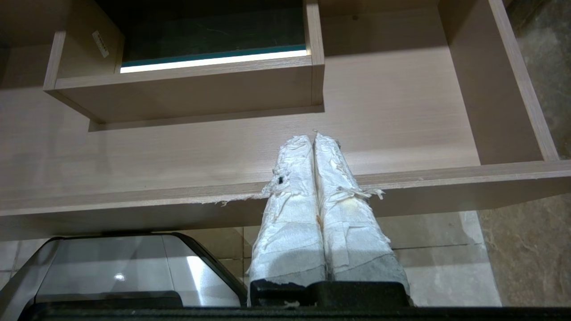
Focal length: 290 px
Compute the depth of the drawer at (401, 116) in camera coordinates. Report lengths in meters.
0.500 m
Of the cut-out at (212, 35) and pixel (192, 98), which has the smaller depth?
pixel (192, 98)
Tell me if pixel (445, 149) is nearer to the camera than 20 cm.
no
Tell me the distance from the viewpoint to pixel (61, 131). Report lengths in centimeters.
53.7 cm
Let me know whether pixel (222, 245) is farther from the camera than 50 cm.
yes
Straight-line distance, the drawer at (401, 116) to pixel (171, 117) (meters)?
0.410 m
